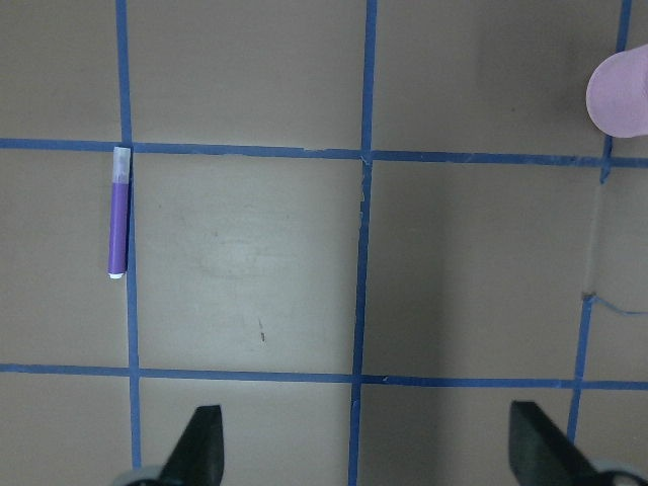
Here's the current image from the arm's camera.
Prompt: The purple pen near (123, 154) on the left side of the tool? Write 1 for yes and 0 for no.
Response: 1

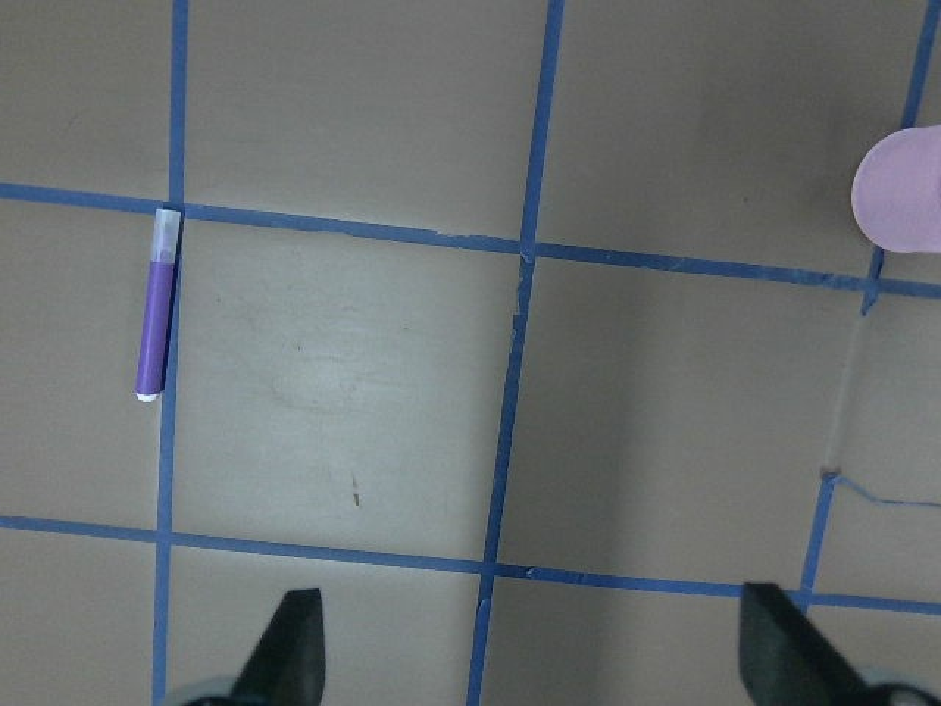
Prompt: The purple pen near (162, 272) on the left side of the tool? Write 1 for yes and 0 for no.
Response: 1

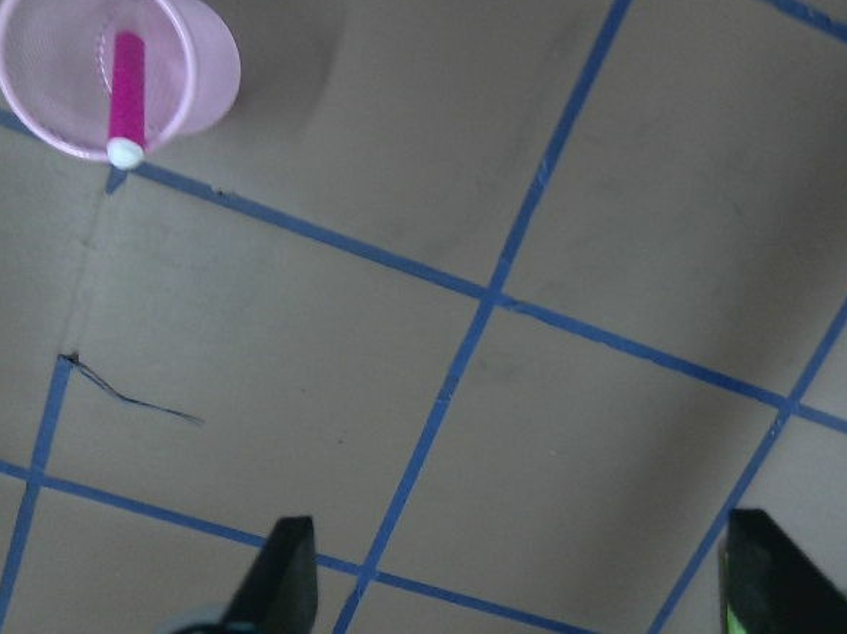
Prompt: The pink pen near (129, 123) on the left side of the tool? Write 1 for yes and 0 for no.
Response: 1

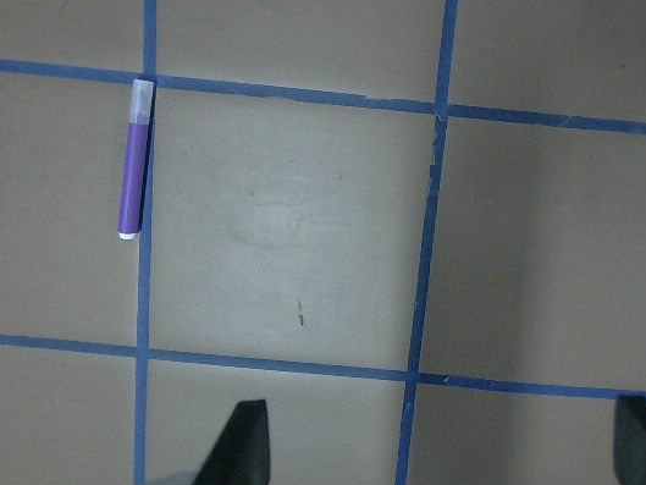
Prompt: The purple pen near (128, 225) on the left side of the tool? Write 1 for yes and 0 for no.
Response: 1

